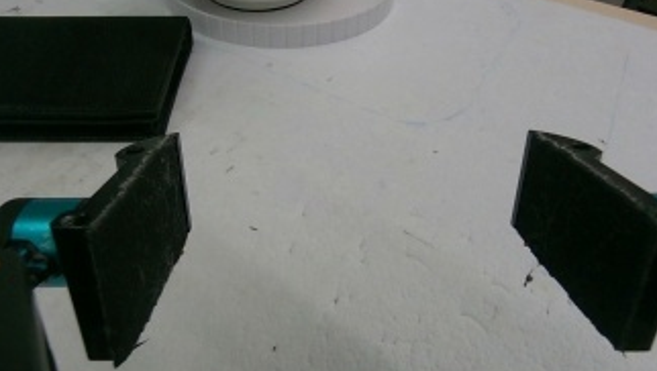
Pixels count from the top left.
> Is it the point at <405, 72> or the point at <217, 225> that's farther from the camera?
point at <405, 72>
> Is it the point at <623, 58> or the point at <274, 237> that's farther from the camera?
point at <623, 58>
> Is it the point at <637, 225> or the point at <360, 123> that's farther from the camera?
point at <360, 123>
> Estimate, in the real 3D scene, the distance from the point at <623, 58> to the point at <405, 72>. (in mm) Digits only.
147
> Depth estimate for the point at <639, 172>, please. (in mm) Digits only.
216
